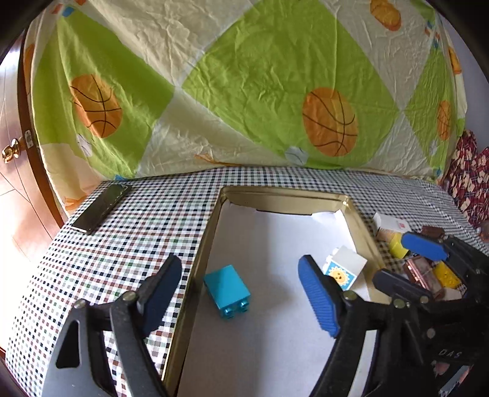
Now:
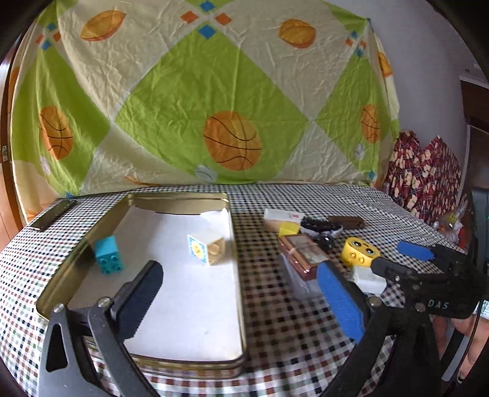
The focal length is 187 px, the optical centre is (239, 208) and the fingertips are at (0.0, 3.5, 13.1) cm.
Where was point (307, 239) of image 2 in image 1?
[426, 263]
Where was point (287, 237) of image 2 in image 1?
[413, 260]
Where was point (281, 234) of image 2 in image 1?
[396, 249]
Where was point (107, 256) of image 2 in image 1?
[236, 303]
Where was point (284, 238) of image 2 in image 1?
[411, 262]
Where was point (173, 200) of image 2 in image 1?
[279, 196]
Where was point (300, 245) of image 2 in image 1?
[424, 272]
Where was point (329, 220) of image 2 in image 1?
[424, 230]
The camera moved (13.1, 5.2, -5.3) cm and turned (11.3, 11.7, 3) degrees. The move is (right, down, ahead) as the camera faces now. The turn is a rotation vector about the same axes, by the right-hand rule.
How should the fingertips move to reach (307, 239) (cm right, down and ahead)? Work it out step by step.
In image 1: (426, 263)
Lens distortion: too large to triangulate
Depth ≈ 22.7 cm
Right of the camera ≈ 8.9 cm
Down from the camera ≈ 4.0 cm
From the fingertips = (right, down, depth) - fingertips = (8.9, 4.0, 22.7) - (0.0, 3.5, 13.1) = (8.9, 0.5, 9.6) cm
Between the fingers? no
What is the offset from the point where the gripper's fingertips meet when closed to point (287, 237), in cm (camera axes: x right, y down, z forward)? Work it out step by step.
In image 1: (413, 260)
Lens distortion: too large to triangulate
Depth ≈ 23.2 cm
Right of the camera ≈ 6.2 cm
Down from the camera ≈ 3.6 cm
From the fingertips = (right, down, depth) - fingertips = (6.2, 3.6, 23.2) - (0.0, 3.5, 13.1) = (6.2, 0.1, 10.1) cm
Between the fingers? no
